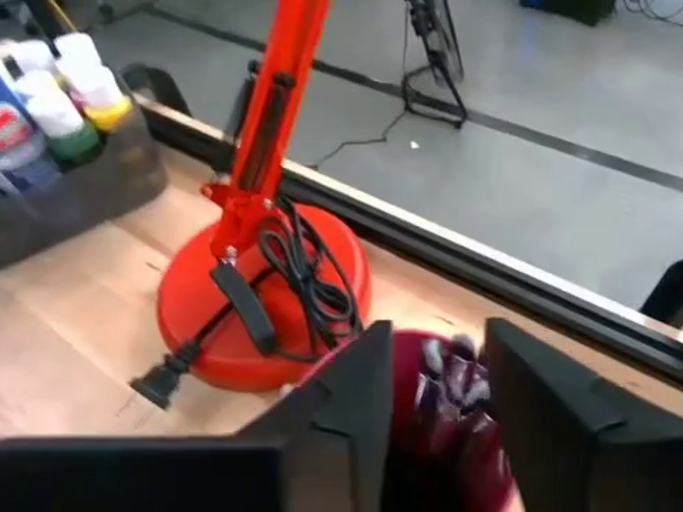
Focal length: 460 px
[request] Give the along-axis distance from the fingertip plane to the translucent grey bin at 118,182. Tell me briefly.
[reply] 27.8cm in the pointing direction.
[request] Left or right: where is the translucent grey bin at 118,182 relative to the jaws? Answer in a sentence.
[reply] Pretty sure it's left.
